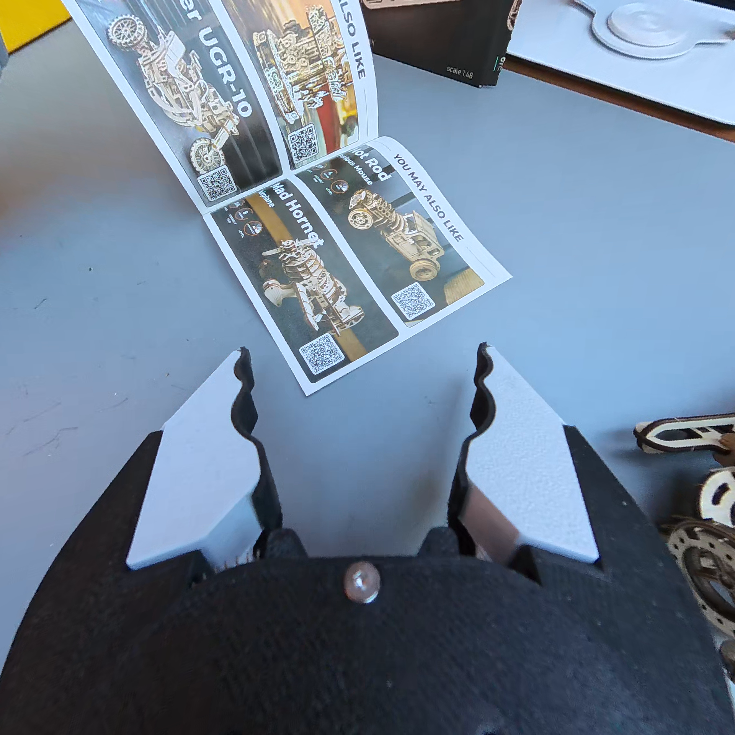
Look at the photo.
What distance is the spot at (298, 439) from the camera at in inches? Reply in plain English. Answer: The range from the camera to the spot at (298, 439) is 6.1 inches.
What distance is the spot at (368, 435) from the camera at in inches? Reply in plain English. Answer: The range from the camera to the spot at (368, 435) is 6.1 inches.
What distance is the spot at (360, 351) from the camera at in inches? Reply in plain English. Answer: The range from the camera to the spot at (360, 351) is 6.7 inches.
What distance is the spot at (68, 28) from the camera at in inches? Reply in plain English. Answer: The range from the camera to the spot at (68, 28) is 11.6 inches.
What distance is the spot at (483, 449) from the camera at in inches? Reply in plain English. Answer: The range from the camera to the spot at (483, 449) is 3.1 inches.
